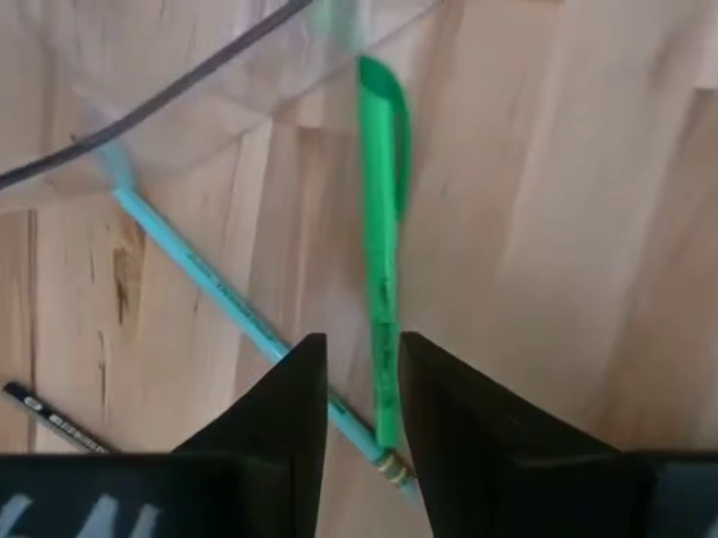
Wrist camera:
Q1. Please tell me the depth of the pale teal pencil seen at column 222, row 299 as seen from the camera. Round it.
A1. about 18cm

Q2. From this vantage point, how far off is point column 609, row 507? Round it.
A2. about 4cm

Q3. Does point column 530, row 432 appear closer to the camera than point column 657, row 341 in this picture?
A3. yes

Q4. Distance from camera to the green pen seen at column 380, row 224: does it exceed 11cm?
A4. yes

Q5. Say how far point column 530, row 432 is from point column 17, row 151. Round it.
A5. about 21cm

